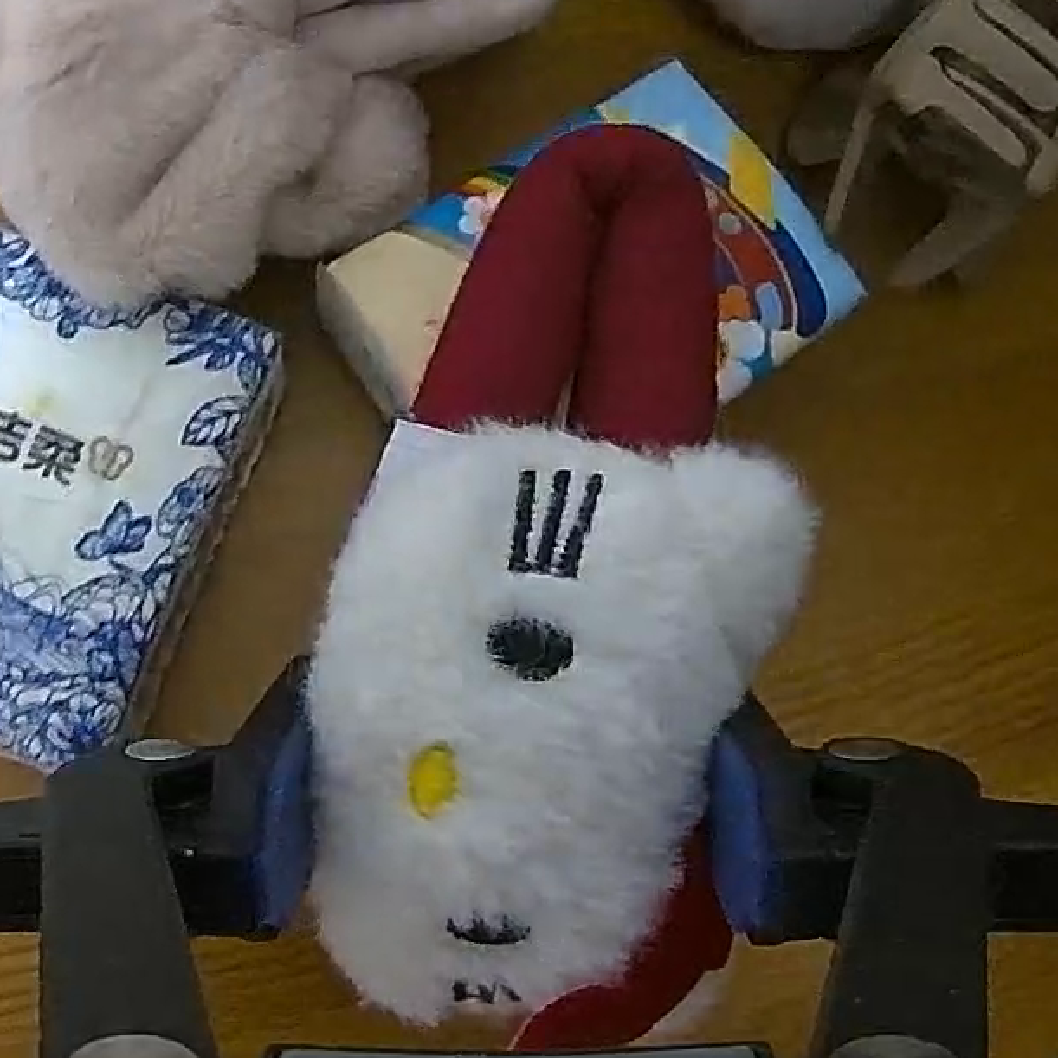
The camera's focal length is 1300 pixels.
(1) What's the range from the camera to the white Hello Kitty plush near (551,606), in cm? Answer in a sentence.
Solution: The camera is separated from the white Hello Kitty plush near (551,606) by 12 centimeters.
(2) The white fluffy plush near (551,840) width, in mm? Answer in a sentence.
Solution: For the white fluffy plush near (551,840), the width is 41 millimeters.
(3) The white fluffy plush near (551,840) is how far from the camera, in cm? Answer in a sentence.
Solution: The estimated depth of the white fluffy plush near (551,840) from the camera is 12 centimeters.
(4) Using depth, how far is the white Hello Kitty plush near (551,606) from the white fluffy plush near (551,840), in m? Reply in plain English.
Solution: Straight-line distance, the white Hello Kitty plush near (551,606) to the white fluffy plush near (551,840): 0.02 meters.
